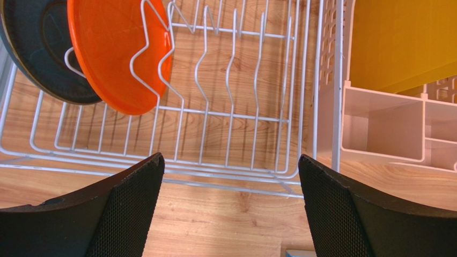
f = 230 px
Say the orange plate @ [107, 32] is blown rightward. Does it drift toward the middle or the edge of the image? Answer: the middle
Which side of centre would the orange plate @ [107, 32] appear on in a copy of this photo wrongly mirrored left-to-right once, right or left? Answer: right
